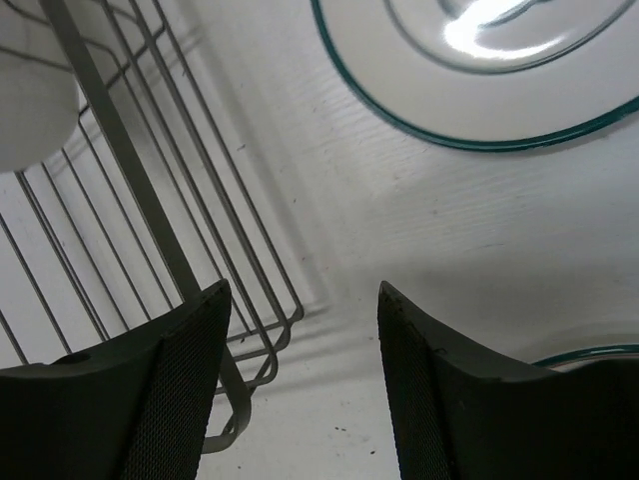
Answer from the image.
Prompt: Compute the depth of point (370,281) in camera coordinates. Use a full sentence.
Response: From the viewpoint of this photo, point (370,281) is 238 millimeters away.

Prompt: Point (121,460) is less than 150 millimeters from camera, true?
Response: yes

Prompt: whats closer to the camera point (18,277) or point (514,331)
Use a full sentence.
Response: Measured from the camera, the closer of point (18,277) and point (514,331) is point (514,331).

